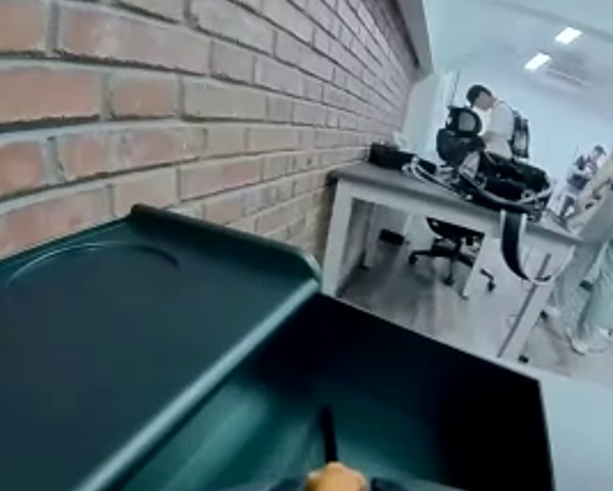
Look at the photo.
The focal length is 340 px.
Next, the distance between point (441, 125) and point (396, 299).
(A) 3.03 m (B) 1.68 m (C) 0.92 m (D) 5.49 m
(B) 1.68 m
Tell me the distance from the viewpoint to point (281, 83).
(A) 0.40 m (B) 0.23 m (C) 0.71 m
(C) 0.71 m
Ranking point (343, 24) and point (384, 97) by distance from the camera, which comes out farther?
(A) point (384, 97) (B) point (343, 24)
(A) point (384, 97)
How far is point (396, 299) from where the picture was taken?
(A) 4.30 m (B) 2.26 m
(B) 2.26 m
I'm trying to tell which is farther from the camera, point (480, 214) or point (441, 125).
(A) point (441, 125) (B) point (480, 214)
(A) point (441, 125)
